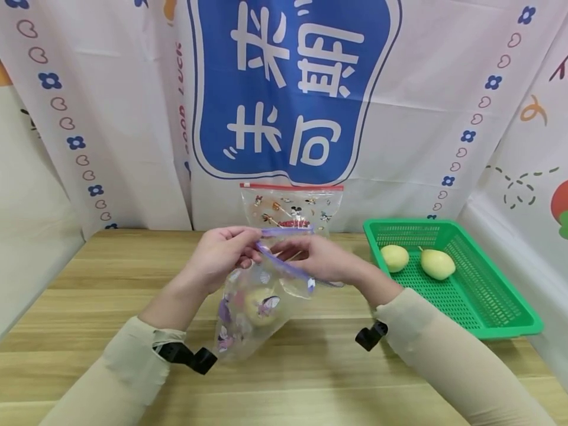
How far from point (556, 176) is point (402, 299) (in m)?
0.478

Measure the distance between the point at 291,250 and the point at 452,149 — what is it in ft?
1.763

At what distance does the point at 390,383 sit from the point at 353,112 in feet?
2.005

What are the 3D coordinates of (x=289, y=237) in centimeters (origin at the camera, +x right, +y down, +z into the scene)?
(1.0, 4.4, 47.1)

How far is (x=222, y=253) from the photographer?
1.300 ft

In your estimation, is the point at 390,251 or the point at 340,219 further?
the point at 340,219

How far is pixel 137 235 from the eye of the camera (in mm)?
805

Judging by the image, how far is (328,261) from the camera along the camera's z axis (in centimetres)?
41.3

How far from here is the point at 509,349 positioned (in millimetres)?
541

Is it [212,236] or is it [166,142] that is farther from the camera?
[166,142]

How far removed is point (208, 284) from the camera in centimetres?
39.0

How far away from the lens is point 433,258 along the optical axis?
66.0cm

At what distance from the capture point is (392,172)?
0.736 meters

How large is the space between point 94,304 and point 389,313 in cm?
56.7

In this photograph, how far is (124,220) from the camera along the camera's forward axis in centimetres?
83.0

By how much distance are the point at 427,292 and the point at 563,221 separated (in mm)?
316

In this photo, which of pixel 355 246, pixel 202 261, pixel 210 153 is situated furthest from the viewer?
pixel 355 246

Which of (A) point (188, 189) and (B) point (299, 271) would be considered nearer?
(B) point (299, 271)

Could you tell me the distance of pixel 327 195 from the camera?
2.359 feet

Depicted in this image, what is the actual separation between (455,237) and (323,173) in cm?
39.6

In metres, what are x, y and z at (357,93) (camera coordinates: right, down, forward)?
(0.165, -0.296, 0.622)

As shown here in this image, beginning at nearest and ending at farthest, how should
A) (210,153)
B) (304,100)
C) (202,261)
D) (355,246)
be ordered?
(202,261) → (304,100) → (210,153) → (355,246)

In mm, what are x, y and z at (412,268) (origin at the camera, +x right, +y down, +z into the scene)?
(332, 158, 705)
